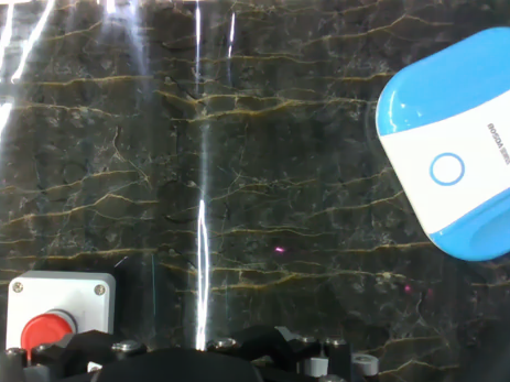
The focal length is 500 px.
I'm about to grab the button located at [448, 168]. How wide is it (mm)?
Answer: 26 mm, roughly.
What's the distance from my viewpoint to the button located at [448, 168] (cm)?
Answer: That's 39.8 cm.
